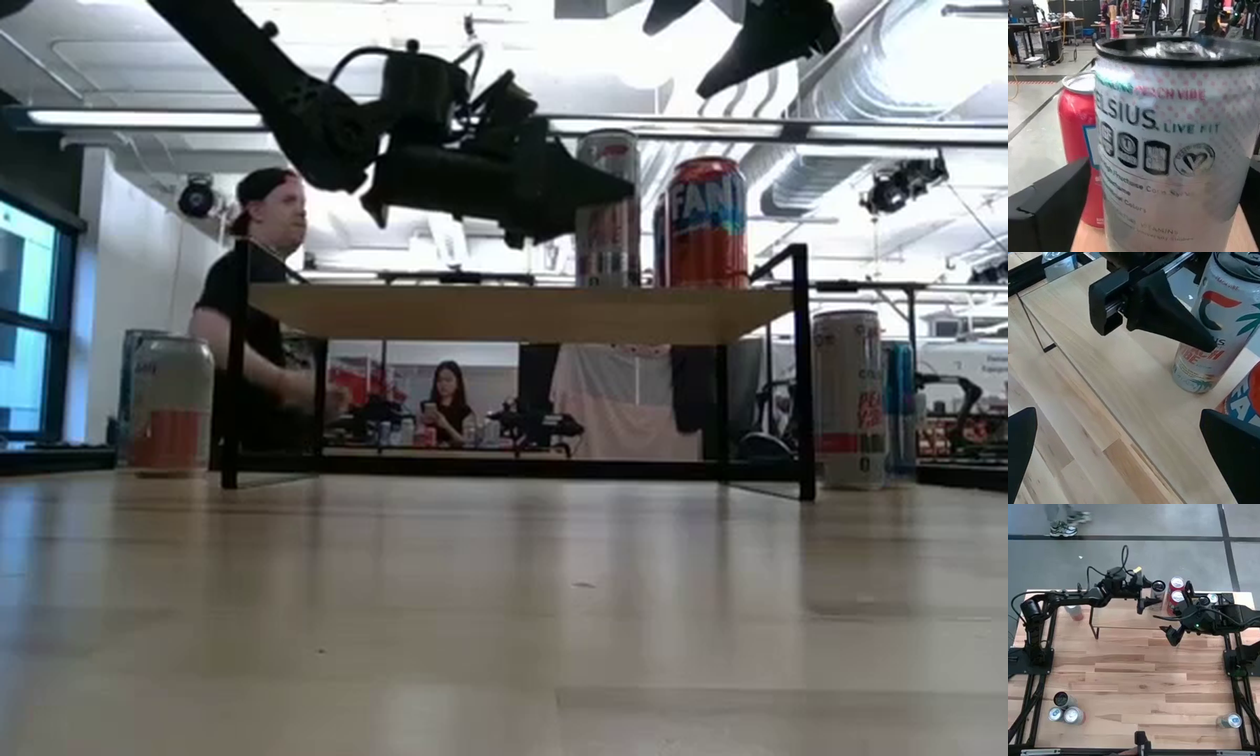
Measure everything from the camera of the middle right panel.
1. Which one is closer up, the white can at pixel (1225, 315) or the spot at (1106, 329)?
white can at pixel (1225, 315)
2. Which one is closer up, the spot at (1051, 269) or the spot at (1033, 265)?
spot at (1051, 269)
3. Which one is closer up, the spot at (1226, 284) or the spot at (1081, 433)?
spot at (1226, 284)
